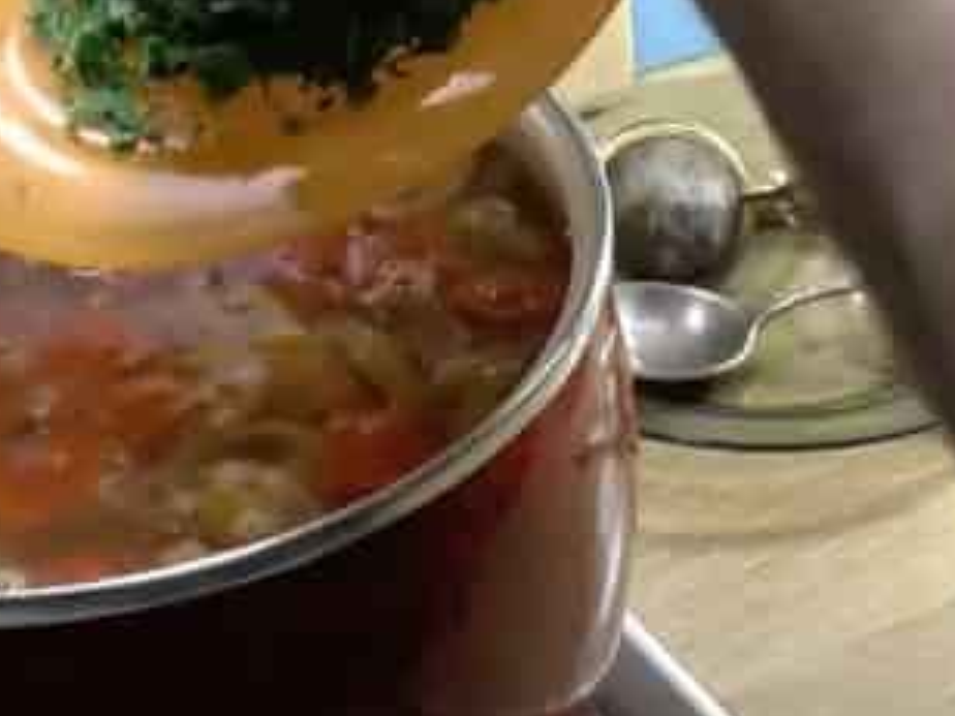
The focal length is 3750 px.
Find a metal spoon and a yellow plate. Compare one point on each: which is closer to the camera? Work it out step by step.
Metal spoon: pixel (699, 327), depth ≈ 96.5 cm
Yellow plate: pixel (243, 153), depth ≈ 75.4 cm
Compare the depths: 75.4 < 96.5
Answer: yellow plate
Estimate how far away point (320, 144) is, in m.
0.750
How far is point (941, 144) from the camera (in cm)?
57.3
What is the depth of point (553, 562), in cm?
72.7
